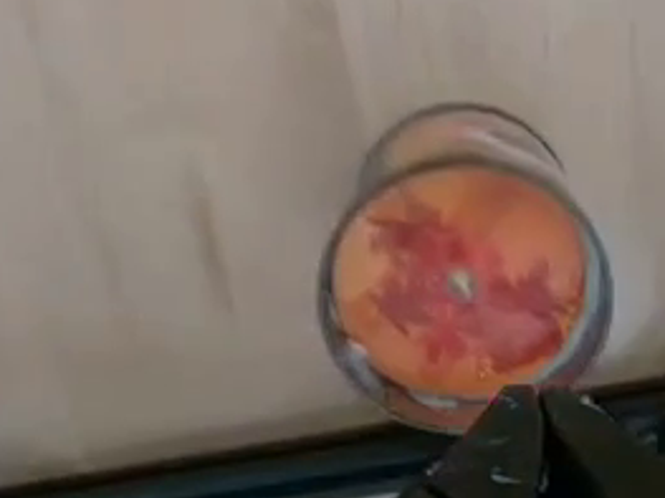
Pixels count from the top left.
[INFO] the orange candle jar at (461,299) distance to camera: 217 millimetres
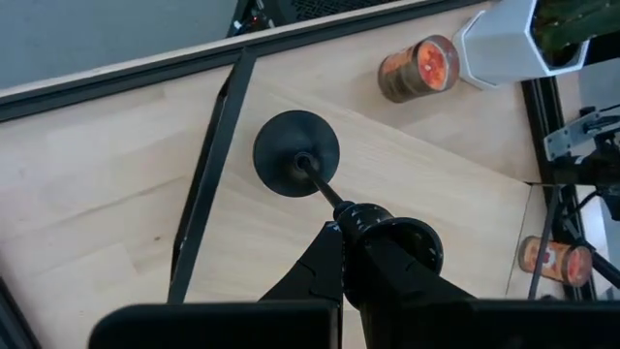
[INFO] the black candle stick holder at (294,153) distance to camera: 224 millimetres
